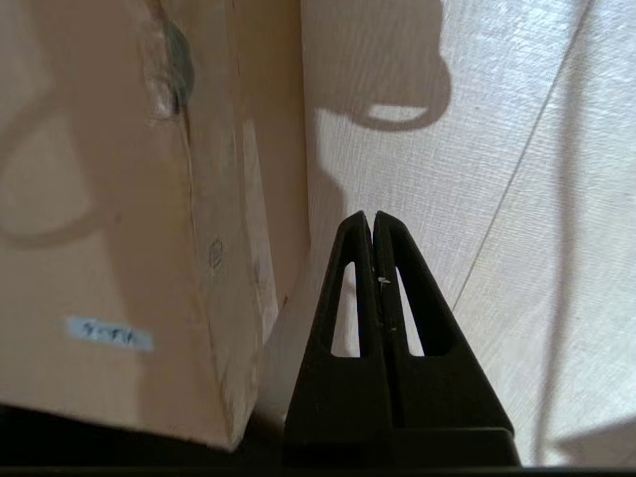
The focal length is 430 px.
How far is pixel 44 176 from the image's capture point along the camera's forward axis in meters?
0.14

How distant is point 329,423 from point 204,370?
12.6 centimetres

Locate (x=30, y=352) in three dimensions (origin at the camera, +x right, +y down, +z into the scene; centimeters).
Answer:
(-13.1, 5.2, 19.9)

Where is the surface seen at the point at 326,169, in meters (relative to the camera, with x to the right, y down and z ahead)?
(0.006, -0.045, 0.276)

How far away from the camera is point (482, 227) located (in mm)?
272

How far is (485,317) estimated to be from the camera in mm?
313

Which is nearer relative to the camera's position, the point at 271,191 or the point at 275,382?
the point at 271,191

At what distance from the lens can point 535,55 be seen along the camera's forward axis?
20.9cm

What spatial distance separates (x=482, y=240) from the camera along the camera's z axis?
27.7 cm

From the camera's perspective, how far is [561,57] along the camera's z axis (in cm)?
20.6

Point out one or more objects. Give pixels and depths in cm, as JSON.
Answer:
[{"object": "shoebox", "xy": [43, 199], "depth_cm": 14.7}]

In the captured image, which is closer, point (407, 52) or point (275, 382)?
point (407, 52)

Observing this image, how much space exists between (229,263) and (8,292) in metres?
0.09

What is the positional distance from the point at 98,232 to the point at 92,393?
10.3 centimetres

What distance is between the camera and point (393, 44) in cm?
22.3

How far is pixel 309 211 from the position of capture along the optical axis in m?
0.30

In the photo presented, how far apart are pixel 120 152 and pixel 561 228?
0.25 m
